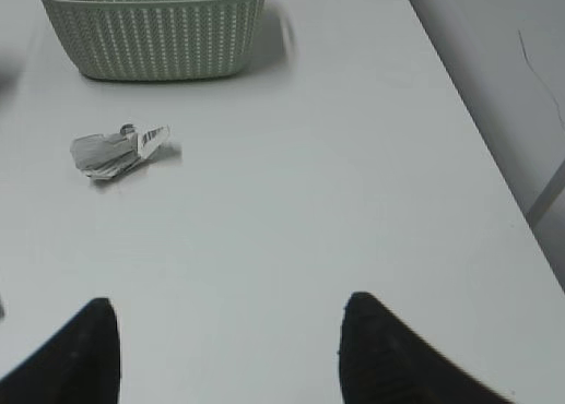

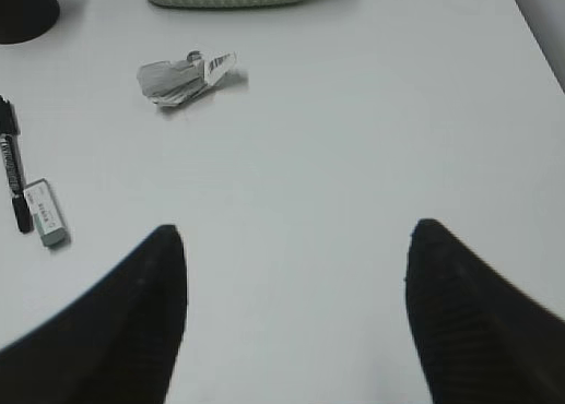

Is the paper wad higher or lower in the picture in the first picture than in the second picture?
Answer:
lower
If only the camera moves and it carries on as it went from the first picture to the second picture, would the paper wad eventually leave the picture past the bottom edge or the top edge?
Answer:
the top edge
